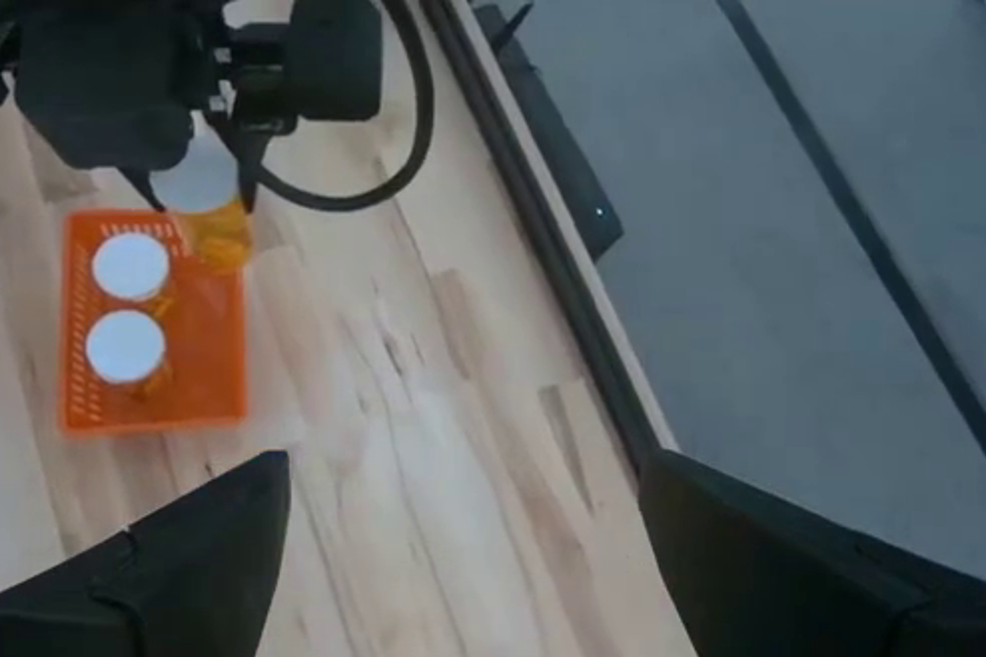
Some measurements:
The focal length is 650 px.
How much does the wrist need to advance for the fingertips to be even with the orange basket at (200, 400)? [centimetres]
roughly 32.5 centimetres
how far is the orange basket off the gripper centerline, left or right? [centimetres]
left by 15.7 centimetres
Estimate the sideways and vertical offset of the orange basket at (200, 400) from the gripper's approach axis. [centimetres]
left by 15.7 centimetres, down by 13.1 centimetres
